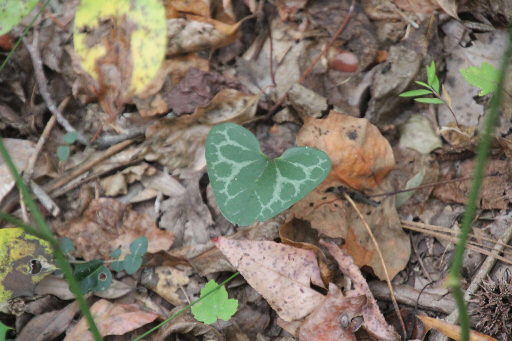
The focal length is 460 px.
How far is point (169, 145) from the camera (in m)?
0.285
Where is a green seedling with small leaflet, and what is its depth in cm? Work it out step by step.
Pixel: (100, 271)
Edges: (73, 274), (145, 252)
Apparent size = sqrt((145 - 73)^2 + (274 - 252)^2) = 75 px
True size ≈ 4.1 cm
Distance = focal length * true size / apparent size = 460 * 4.1 / 75 = 25.1 cm
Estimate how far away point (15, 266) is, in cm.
24.9
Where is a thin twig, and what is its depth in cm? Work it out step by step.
Pixel: (432, 184)
Edges: (369, 196), (498, 172)
Apparent size = sqrt((498 - 369)^2 + (196 - 172)^2) = 131 px
True size ≈ 6.8 cm
Distance = focal length * true size / apparent size = 460 * 6.8 / 131 = 23.9 cm
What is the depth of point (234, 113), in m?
0.284
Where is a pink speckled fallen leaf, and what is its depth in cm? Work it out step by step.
Pixel: (277, 273)
Edges: (219, 236), (319, 303)
Apparent size = sqrt((319 - 219)^2 + (303 - 236)^2) = 120 px
True size ≈ 6.0 cm
Distance = focal length * true size / apparent size = 460 * 6.0 / 120 = 23.0 cm
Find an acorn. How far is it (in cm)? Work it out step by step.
Pixel: (342, 60)
Edges: (327, 54), (357, 65)
Apparent size = sqrt((357 - 327)^2 + (65 - 54)^2) = 32 px
True size ≈ 2.0 cm
Distance = focal length * true size / apparent size = 460 * 2.0 / 32 = 28.8 cm
